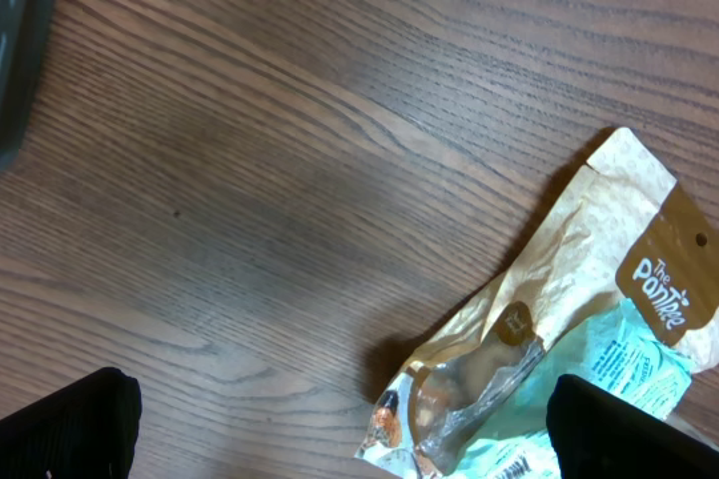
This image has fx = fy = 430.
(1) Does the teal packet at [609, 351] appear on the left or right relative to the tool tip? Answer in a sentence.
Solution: With respect to the fingers, the teal packet at [609, 351] is located on the right.
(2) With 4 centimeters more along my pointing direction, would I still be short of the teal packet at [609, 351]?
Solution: Yes.
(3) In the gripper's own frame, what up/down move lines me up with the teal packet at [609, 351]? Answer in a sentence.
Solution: The up/down move of the end effector in its own frame that lines it up with the teal packet at [609, 351] is 6.1 centimeters down.
